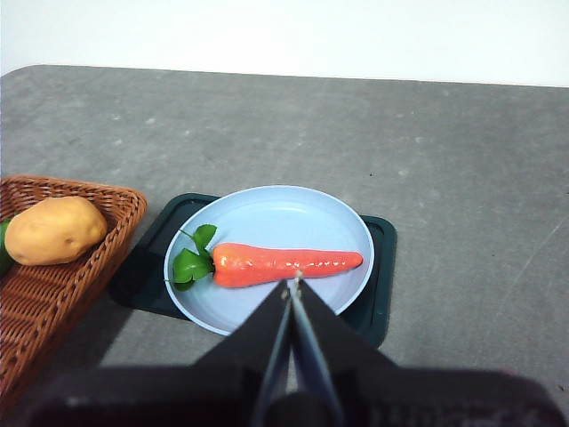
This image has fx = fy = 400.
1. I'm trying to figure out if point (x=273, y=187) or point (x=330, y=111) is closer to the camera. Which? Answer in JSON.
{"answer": "point (x=273, y=187)"}
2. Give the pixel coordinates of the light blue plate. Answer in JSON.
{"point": [268, 214]}
